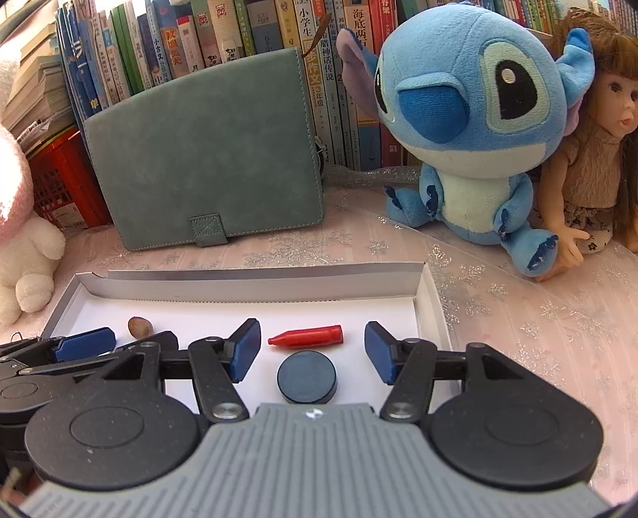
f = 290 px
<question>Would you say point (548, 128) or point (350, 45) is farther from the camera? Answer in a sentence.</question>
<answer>Between point (548, 128) and point (350, 45), the greater distance from the camera belongs to point (350, 45).</answer>
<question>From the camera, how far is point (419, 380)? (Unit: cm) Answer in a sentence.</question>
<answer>In this image, the depth of point (419, 380) is roughly 6.9 centimetres.</answer>
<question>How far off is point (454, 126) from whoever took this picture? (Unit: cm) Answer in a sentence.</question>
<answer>Point (454, 126) is at a depth of 14.4 centimetres.</answer>
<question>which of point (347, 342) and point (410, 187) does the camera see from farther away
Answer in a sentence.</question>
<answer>Between point (347, 342) and point (410, 187), the more distant from the lens is point (410, 187).</answer>
